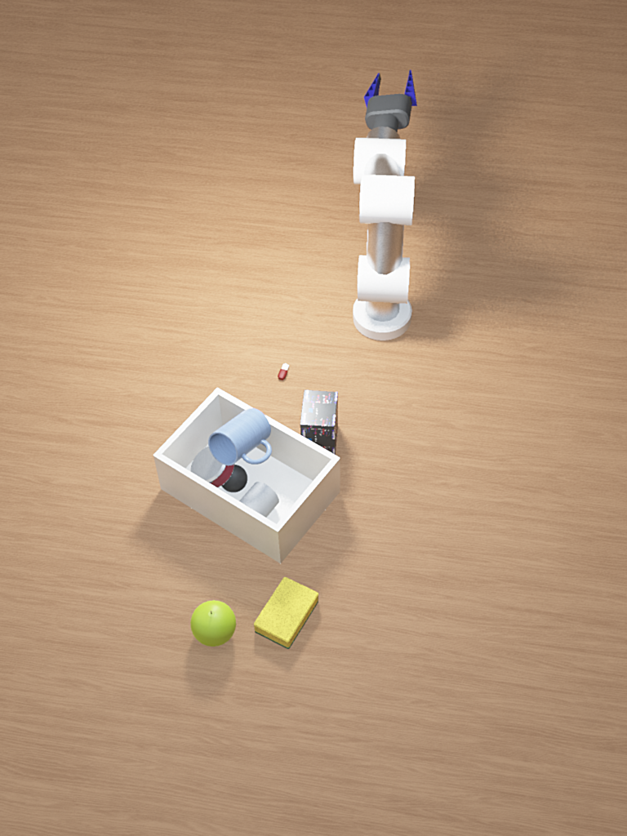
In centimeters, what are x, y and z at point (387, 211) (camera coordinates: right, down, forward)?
(14.9, -41.8, 247.1)

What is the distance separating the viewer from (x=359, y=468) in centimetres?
248.3

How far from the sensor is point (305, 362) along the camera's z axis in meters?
2.65

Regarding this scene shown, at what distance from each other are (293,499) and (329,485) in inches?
3.88

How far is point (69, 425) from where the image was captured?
2.56 m

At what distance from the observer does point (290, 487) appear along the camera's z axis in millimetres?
2455

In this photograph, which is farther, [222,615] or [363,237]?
[363,237]

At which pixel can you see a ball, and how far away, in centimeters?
[236,480], 241.0 centimeters

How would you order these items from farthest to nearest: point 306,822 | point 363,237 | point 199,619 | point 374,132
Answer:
point 363,237, point 374,132, point 199,619, point 306,822

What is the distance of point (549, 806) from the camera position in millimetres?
2068

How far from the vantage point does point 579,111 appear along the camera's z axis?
10.221 ft

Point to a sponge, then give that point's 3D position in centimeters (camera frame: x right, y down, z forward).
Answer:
(286, 612), at (-5.0, 35.9, 225.8)

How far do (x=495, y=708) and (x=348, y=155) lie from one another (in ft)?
4.82

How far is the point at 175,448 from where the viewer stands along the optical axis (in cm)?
240.7

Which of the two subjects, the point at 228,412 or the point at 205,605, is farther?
the point at 228,412

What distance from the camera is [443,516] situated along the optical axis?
2.41 meters

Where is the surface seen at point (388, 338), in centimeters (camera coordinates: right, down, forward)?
(16.3, -17.4, 267.3)

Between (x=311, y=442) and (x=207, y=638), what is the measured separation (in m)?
0.43

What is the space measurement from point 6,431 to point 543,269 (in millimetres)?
1246
